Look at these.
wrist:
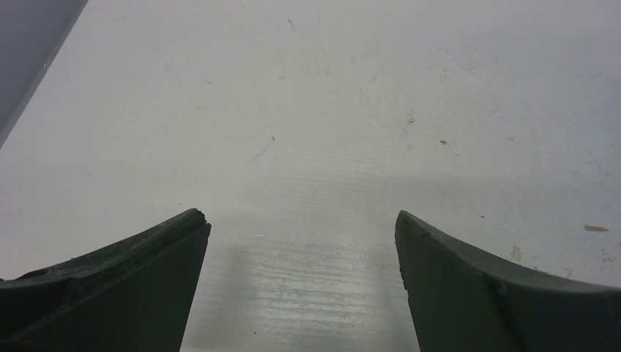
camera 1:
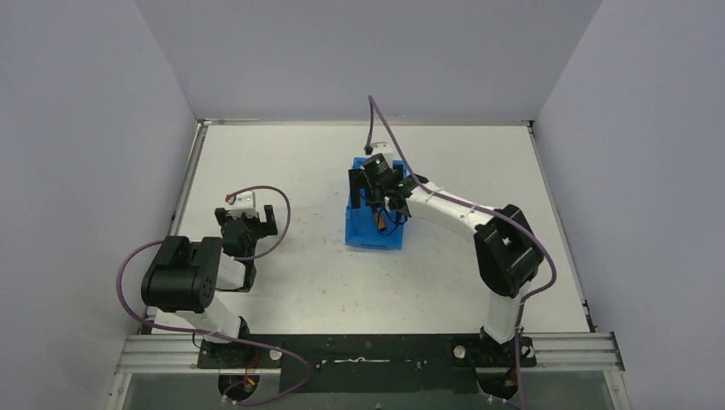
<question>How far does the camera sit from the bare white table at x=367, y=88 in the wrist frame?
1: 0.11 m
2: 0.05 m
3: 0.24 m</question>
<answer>3</answer>
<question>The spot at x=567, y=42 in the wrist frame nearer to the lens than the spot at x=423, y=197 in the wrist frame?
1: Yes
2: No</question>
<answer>2</answer>
